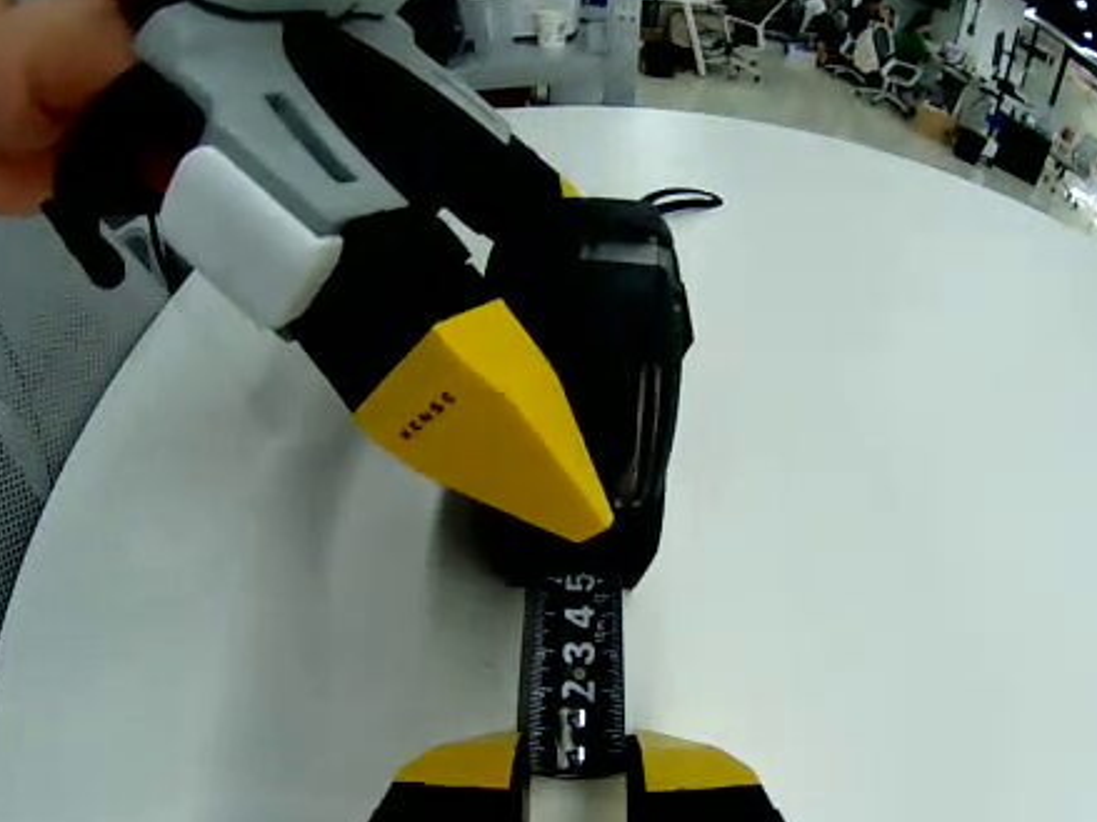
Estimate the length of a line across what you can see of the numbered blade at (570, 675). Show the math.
Real size ≈ 2.3 cm
Opposite edges: (523, 675), (623, 675)
Size in the image = 623 − 523 = 100 px
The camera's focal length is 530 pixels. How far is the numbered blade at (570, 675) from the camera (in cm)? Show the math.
Distance from the camera = focal length × real size ÷ size in the image = 530 × 2.3 ÷ 100 = 12.2 cm
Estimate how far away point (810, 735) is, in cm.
12.4
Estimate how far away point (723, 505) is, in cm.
16.5
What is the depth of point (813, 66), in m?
3.745
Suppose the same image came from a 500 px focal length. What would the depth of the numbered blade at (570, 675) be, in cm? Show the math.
Distance from the camera = focal length × real size ÷ size in the image = 500 × 2.3 ÷ 100 = 11.5 cm
